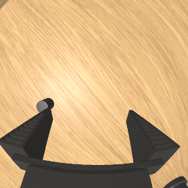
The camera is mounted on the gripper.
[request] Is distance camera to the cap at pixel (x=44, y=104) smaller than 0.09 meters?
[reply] No.
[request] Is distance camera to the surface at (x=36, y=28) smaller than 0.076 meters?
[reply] No.
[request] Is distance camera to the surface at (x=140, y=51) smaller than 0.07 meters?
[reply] No.
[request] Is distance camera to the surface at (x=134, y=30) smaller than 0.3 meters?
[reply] Yes.
